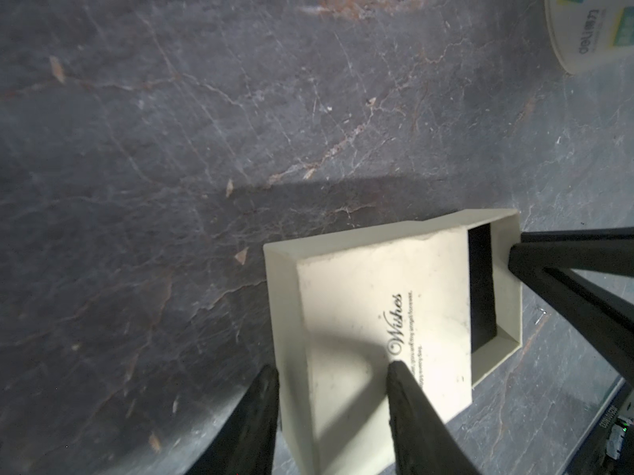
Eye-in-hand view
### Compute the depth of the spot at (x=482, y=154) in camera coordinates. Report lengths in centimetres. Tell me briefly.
The spot at (x=482, y=154) lies at roughly 16.8 centimetres from the camera.

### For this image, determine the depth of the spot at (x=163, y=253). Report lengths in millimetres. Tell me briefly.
The distance between the lens and the spot at (x=163, y=253) is 93 millimetres.

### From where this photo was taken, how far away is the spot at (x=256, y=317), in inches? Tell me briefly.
From where the picture was taken, the spot at (x=256, y=317) is about 4.3 inches away.

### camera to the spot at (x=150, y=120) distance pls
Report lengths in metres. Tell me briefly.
The camera sees the spot at (x=150, y=120) at a depth of 0.088 metres.

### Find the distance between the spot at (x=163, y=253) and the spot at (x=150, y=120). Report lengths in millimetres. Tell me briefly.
Taking depth into account, the spot at (x=163, y=253) and the spot at (x=150, y=120) are 41 millimetres apart.

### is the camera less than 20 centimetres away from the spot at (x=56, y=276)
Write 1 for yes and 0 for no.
1

